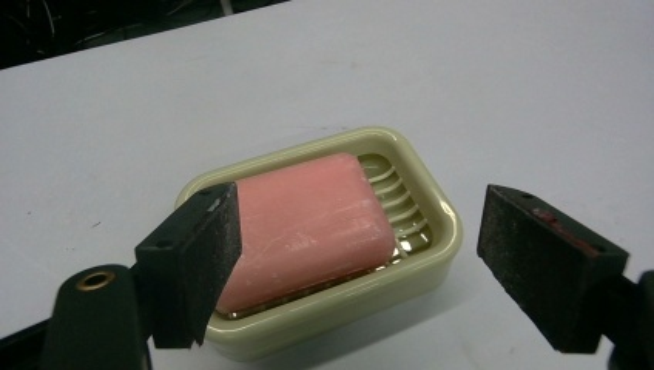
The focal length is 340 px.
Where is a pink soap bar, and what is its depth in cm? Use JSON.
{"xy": [316, 232], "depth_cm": 13.4}
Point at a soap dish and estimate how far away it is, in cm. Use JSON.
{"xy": [253, 335], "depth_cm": 12.8}
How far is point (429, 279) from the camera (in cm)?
15.0
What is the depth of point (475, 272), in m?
0.17
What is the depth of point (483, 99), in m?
0.24
